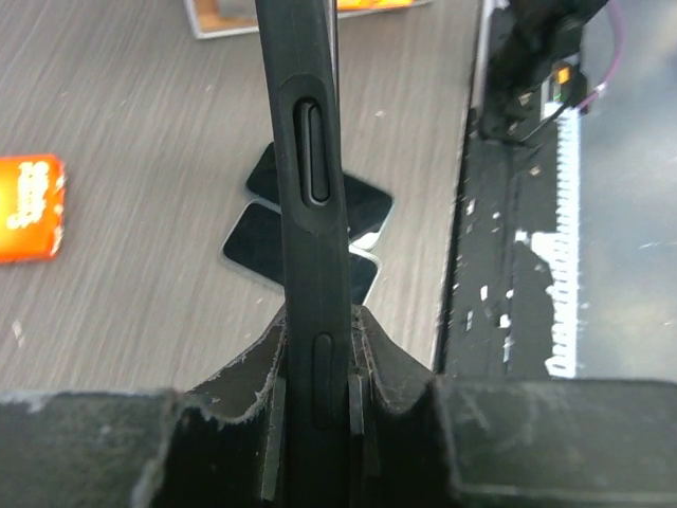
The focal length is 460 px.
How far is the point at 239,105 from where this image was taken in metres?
0.51

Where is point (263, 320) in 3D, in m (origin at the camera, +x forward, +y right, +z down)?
(0.429, -0.070, 0.062)

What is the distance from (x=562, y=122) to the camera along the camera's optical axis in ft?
1.77

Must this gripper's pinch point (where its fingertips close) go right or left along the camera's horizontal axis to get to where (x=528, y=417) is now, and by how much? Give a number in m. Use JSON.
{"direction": "right", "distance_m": 0.018}

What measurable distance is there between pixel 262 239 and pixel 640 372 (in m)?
0.39

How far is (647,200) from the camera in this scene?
515 millimetres

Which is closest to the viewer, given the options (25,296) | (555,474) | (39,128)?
(555,474)

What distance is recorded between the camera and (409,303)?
1.478 ft

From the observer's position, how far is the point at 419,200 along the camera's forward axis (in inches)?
19.26

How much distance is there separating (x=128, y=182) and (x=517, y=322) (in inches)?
16.35

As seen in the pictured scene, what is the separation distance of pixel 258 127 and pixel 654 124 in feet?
1.56

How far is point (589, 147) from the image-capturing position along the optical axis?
1.743 ft

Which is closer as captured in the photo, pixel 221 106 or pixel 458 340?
pixel 458 340

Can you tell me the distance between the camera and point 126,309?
1.377ft

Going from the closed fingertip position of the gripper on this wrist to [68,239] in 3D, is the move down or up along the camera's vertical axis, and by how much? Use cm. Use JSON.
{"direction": "up", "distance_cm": 3.2}

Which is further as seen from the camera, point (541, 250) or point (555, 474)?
point (541, 250)

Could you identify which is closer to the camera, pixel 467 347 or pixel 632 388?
pixel 632 388

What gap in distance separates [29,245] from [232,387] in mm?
424

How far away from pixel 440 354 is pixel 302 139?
39.5cm

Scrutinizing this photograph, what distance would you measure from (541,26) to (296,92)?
460 millimetres

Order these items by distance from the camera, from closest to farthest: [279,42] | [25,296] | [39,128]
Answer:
[279,42]
[25,296]
[39,128]

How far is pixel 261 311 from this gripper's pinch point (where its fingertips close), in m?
0.29

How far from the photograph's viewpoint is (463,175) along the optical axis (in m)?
0.51

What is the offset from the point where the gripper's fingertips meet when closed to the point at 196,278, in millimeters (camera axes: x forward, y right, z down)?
(287, -132, 5)

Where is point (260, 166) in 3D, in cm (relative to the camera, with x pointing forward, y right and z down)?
(47.1, -8.0, -9.0)

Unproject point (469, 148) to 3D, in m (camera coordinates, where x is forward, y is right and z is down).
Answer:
(0.517, 0.148, -0.119)

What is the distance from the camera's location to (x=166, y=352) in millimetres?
411
